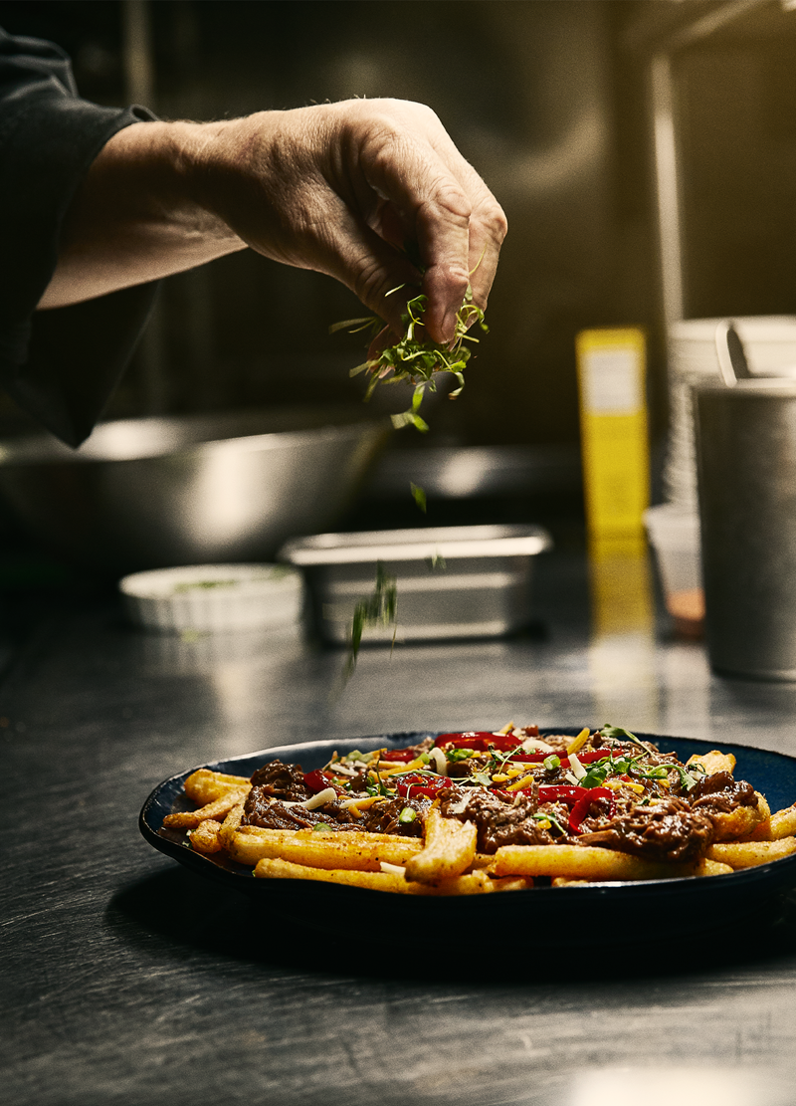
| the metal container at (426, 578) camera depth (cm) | 126 |
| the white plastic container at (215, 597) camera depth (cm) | 134 |
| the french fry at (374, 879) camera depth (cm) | 74 |
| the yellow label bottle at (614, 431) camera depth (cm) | 163 |
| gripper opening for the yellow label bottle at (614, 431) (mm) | 54 |
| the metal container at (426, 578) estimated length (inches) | 6 |
